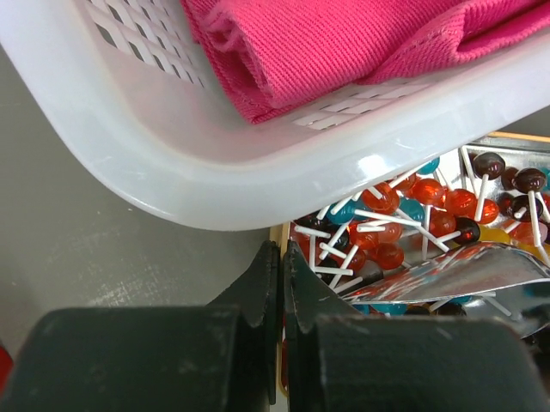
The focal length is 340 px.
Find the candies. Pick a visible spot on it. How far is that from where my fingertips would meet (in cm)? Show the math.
Where the fingertips would meet: at (281, 249), depth ≈ 14.9 cm
Candies: at (405, 206), depth ≈ 16.4 cm
Forward = object depth - fingertip depth = 16.4 - 14.9 = 1.5 cm
Right of the fingertips ≈ 6.1 cm
Down from the fingertips ≈ -1.9 cm
Straight-line distance = sqrt(forward^2 + right^2 + down^2) = sqrt(1.5^2 + 6.1^2 + (-1.9)^2) = 6.6 cm
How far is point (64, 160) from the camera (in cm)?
16.0
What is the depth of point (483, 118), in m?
0.08
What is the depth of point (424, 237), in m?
0.16
